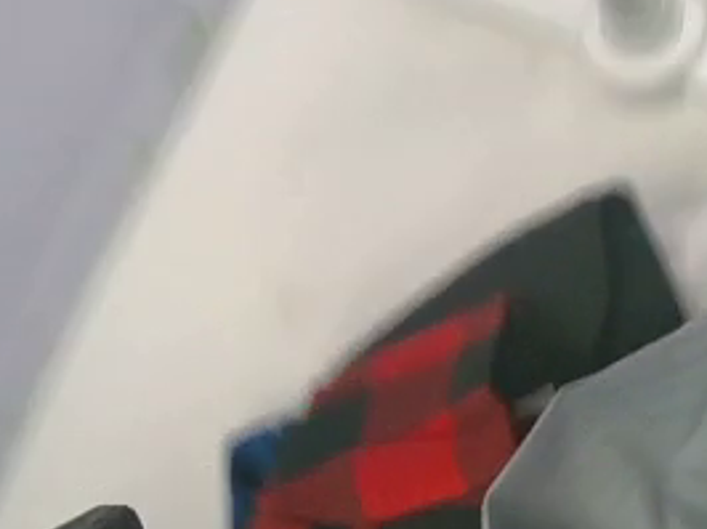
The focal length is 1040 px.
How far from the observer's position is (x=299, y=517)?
1.133ft

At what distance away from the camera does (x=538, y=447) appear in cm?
28.3

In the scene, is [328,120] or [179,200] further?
[179,200]

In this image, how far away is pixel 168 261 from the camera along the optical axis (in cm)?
57.9

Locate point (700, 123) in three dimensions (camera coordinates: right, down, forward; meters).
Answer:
(0.154, -0.063, 0.450)

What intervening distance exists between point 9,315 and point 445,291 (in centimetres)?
30.5

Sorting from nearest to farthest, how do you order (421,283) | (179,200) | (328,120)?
1. (421,283)
2. (328,120)
3. (179,200)

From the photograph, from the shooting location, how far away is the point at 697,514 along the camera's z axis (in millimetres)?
279

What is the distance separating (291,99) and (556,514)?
1.086 ft

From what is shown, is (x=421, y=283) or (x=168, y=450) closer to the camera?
(x=421, y=283)

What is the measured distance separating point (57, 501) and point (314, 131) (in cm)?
24.7

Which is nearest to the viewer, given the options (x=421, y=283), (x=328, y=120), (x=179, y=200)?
(x=421, y=283)

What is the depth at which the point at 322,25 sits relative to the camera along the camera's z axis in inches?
22.00

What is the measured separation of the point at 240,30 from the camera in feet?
1.922

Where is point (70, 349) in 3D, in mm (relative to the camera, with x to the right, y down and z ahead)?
(-155, 48, 601)

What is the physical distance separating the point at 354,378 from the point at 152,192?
25.1 centimetres

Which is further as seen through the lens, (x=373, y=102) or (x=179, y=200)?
(x=179, y=200)

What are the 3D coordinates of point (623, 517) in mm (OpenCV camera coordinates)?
(76, 71, 282)

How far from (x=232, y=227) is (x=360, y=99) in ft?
0.313

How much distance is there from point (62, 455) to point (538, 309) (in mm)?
330

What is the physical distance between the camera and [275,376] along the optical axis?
0.532 m

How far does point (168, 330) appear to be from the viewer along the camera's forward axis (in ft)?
1.869

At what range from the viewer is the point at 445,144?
510 millimetres
